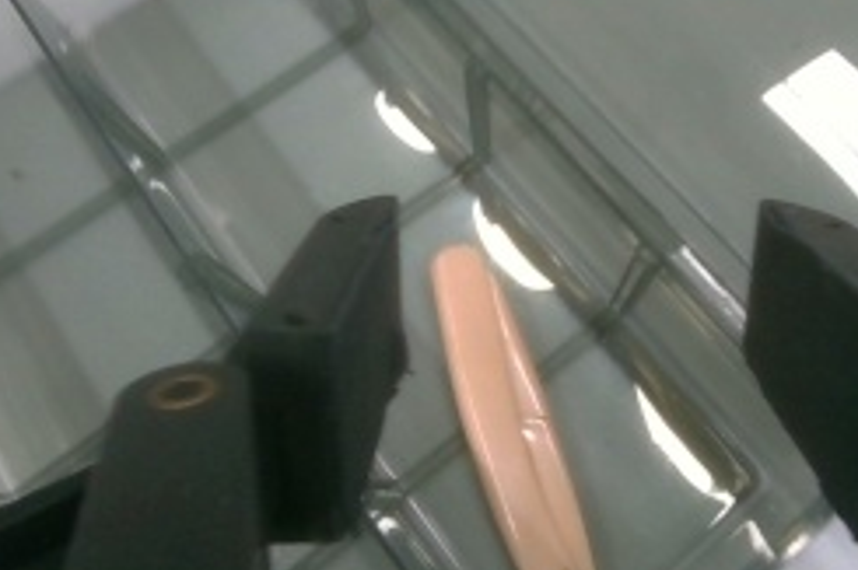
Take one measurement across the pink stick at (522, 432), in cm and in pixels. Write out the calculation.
Physical span ≈ 1.7 cm
Opposite edges: (471, 450), (551, 423)
Span in the image = √((551 - 471)² + (450 - 423)²) = 84 px
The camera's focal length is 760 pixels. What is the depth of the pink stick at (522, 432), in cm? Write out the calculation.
Distance from the camera = focal length × physical span / span in the image = 760 × 1.7 / 84 = 15.4 cm
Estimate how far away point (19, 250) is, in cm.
17.7
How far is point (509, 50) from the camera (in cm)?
19.6
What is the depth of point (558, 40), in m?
0.20
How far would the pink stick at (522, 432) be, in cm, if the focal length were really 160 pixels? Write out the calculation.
Distance from the camera = focal length × physical span / span in the image = 160 × 1.7 / 84 = 3.2 cm
